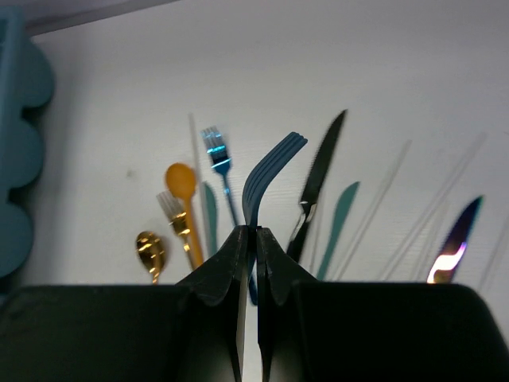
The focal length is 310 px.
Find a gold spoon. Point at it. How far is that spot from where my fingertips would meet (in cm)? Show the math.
Where the fingertips would meet: at (251, 233), depth ≈ 14.9 cm
Gold spoon: at (151, 252), depth ≈ 38.2 cm
Forward = object depth - fingertip depth = 38.2 - 14.9 = 23.3 cm
Right of the fingertips ≈ -12.3 cm
Down from the fingertips ≈ 5.6 cm
Distance = √(forward² + right² + down²) = √(23.3² + (-12.3)² + 5.6²) = 26.9 cm
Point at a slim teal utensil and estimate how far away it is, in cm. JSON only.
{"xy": [345, 200], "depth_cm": 33.7}
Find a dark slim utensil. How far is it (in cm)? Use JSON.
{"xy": [446, 263], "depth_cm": 29.8}
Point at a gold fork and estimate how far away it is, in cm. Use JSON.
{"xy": [172, 208], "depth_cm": 39.7}
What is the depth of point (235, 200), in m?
0.375
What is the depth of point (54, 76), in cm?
51.4
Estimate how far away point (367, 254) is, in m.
0.321
